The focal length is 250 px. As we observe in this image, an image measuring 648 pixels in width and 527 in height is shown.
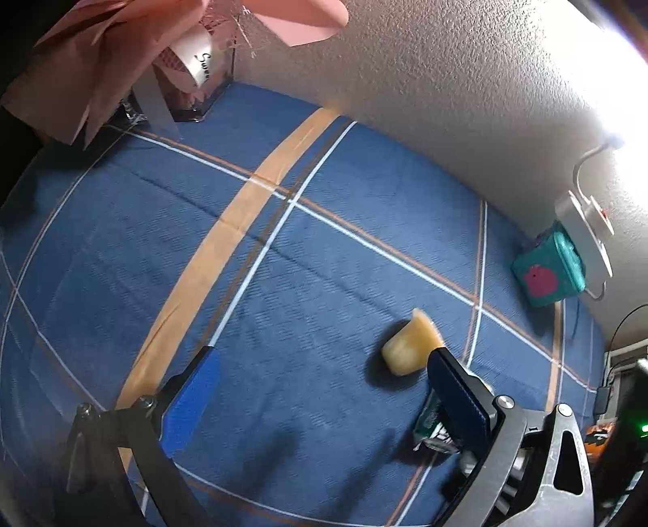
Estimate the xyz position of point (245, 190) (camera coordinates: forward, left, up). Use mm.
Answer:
(193, 65, 73)

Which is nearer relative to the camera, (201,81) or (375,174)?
(201,81)

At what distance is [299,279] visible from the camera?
0.179 metres

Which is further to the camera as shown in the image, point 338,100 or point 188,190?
point 338,100

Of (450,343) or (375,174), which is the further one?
(375,174)

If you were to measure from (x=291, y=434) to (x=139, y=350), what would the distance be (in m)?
0.121

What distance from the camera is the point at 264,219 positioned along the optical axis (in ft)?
0.617

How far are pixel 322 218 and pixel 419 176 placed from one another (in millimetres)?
137

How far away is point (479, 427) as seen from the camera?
60 mm

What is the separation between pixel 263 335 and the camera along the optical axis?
16.1 cm

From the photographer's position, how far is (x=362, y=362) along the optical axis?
0.171 meters

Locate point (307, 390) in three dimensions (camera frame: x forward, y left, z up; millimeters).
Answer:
(156, 10, -76)

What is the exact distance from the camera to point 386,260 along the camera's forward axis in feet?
0.662

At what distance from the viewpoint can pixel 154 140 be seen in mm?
189

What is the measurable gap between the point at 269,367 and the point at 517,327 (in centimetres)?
26.9

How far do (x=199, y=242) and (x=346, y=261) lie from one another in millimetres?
115

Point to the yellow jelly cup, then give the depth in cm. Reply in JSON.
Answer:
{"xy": [409, 345], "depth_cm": 15.5}

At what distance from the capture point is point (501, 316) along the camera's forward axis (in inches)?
8.53
